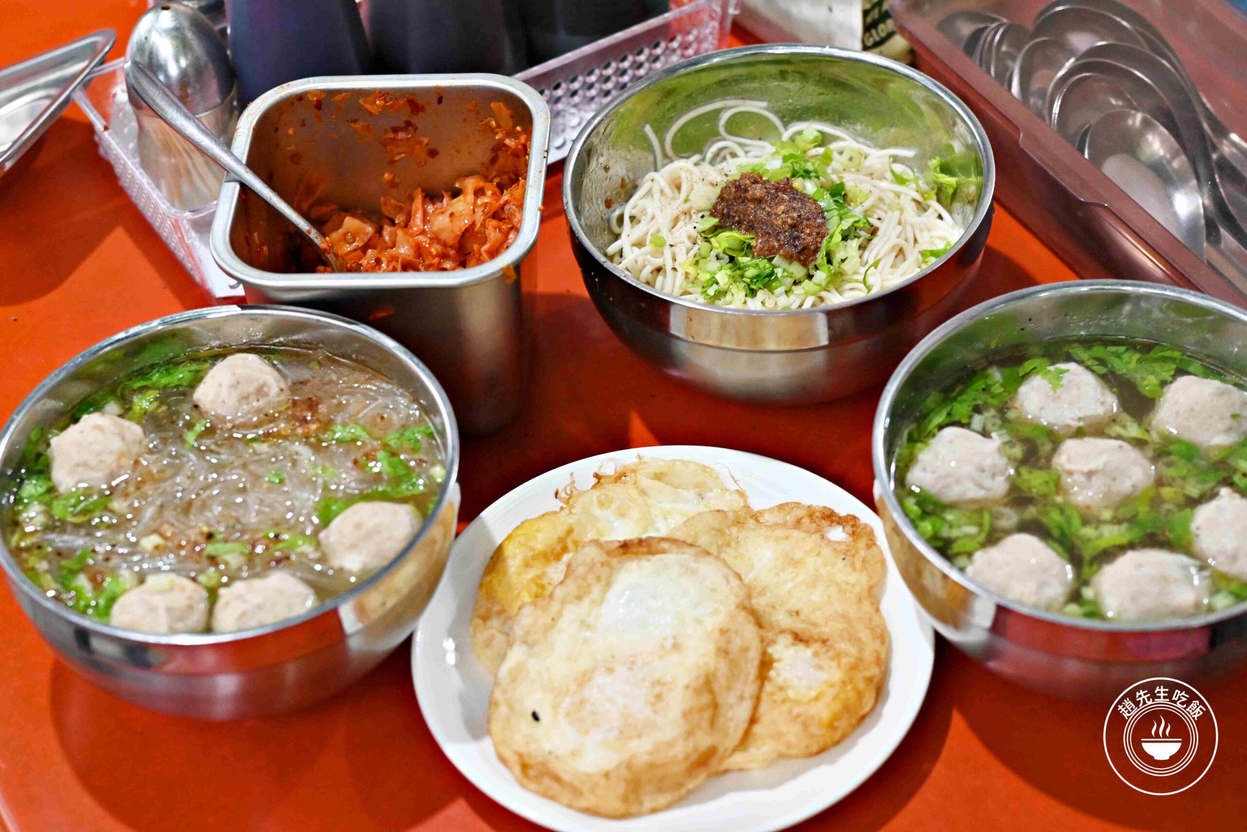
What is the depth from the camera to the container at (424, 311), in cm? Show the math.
Opposite edges: (473, 75), (473, 435)
True span across the view ~ 14.6 cm
Span in pixels = 435 - 75 = 360 px
Focal length ~ 2590 px
Distance = focal length * true span / span in pixels = 2590 * 14.6 / 360 = 105.0 cm
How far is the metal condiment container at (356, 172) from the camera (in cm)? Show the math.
Opposite edges: (470, 74), (470, 433)
True span across the view ~ 14.6 cm
Span in pixels = 433 - 74 = 359 px
Distance = focal length * true span / span in pixels = 2590 * 14.6 / 359 = 105.3 cm
